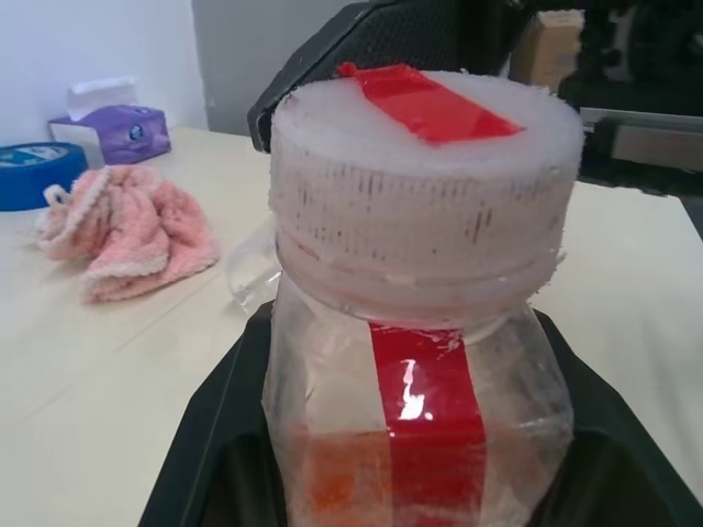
Of the two, the point at (222, 377) and the point at (668, 440), the one nearest the camera is the point at (222, 377).
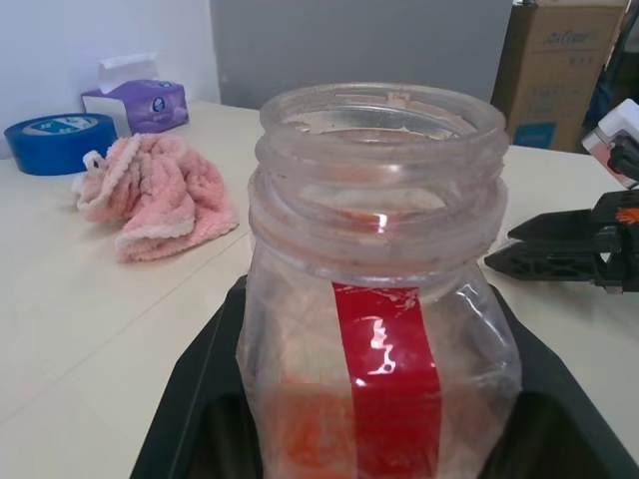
Of the two, the point at (208, 43) and the point at (64, 402), the one nearest the camera is the point at (64, 402).
